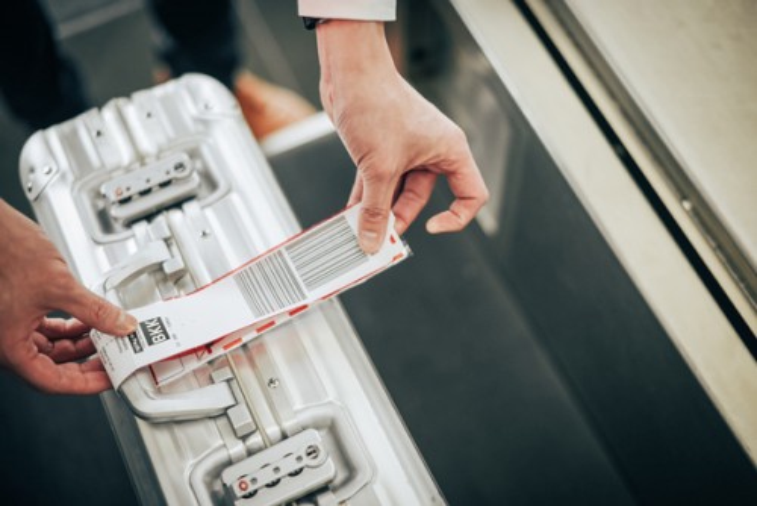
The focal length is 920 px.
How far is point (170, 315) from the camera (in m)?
0.662
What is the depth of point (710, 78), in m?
0.686
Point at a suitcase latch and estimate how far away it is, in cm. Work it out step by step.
Position in the image: (150, 188)
Opposite edges: (106, 205), (196, 171)
Span in pixels = √((196 - 106)² + (205 - 171)²) = 96 px
Physical span ≈ 7.7 cm
Depth = focal length × physical span / span in pixels = 920 × 7.7 / 96 = 73.8 cm
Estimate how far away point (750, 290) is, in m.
0.654
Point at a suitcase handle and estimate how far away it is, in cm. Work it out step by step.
Position in the image: (140, 388)
Opposite edges: (127, 261), (183, 418)
Span in pixels = √((183 - 127)² + (418 - 261)²) = 167 px
Physical span ≈ 11.9 cm
Depth = focal length × physical span / span in pixels = 920 × 11.9 / 167 = 65.6 cm
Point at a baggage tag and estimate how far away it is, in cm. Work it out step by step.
Position in the image: (247, 302)
Opposite edges: (105, 368), (395, 232)
Span in pixels = √((395 - 105)² + (368 - 232)²) = 320 px
Physical span ≈ 23.4 cm
Depth = focal length × physical span / span in pixels = 920 × 23.4 / 320 = 67.3 cm
